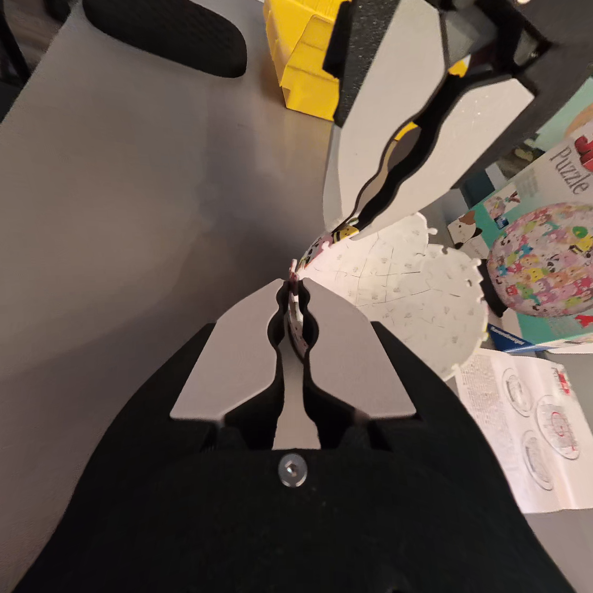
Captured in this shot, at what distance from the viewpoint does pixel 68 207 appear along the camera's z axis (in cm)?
19.2

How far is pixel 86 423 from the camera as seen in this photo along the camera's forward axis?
0.479ft

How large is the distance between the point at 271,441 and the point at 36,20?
2.14 metres

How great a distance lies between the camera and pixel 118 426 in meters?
0.06

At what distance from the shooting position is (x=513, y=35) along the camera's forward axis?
0.287 ft

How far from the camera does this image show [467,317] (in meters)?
0.17

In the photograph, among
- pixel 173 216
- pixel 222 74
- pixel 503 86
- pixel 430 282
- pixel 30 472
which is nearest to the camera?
pixel 503 86

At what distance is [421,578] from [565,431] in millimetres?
397

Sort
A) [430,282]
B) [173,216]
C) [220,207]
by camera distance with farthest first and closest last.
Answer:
[220,207] > [173,216] > [430,282]

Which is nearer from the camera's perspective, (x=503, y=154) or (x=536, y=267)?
(x=503, y=154)

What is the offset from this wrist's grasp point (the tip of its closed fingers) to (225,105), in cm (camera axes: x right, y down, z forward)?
(-8.7, -23.1, 16.4)

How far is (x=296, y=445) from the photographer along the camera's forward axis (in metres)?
0.18

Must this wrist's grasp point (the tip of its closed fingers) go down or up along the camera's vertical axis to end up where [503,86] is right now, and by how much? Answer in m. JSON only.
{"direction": "up", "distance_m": 0.073}

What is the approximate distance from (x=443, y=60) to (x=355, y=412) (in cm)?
12.2

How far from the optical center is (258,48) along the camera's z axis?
1.292 feet

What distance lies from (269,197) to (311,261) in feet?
0.50

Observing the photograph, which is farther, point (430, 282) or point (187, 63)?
point (187, 63)

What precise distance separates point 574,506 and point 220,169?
0.49 m

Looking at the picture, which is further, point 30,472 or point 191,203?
point 191,203

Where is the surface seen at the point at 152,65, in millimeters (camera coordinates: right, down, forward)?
(-169, -271, 292)

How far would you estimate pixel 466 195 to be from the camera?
17.35 inches

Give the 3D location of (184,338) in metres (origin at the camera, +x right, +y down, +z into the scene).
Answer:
(-0.083, 0.031, 0.184)

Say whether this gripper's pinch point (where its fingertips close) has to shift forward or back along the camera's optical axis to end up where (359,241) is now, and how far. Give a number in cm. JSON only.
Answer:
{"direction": "forward", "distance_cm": 5.7}

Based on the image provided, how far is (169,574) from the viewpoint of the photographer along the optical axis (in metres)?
0.04

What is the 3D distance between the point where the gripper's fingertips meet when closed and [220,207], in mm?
147

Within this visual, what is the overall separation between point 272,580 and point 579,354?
21.01 inches

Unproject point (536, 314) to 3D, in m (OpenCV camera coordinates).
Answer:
(0.259, 0.019, 0.268)
